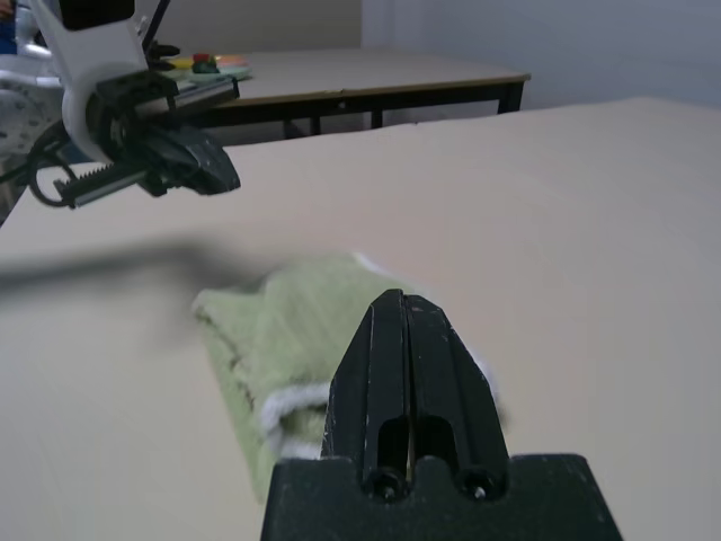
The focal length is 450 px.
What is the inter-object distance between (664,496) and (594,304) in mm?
149

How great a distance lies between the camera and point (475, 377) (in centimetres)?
8.7

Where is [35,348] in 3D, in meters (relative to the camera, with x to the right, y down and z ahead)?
(-0.205, 0.049, 0.284)

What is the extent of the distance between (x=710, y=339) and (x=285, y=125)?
91.8cm

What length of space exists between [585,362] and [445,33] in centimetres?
184.7

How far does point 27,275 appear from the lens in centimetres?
36.0

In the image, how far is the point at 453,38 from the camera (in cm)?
175.6

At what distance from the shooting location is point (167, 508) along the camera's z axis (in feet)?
0.641

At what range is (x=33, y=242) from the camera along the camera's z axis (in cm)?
40.7

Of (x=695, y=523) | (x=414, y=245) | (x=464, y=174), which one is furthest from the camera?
(x=464, y=174)

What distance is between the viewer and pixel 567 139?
2.258ft

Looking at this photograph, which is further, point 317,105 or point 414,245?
point 317,105

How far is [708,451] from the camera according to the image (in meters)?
0.217

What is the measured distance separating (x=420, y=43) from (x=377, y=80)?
0.965 metres

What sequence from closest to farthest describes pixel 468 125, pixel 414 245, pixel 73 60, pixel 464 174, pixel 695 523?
pixel 695 523, pixel 73 60, pixel 414 245, pixel 464 174, pixel 468 125

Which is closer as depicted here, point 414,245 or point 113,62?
point 113,62

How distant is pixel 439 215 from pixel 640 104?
0.764 meters

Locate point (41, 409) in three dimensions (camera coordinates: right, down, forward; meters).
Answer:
(-0.172, 0.076, 0.243)

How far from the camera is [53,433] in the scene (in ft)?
0.752

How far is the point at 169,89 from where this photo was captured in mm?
273

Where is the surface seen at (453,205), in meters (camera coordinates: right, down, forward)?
(0.106, -0.070, 0.467)

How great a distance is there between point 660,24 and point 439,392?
1436mm

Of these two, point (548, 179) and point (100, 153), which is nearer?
point (100, 153)
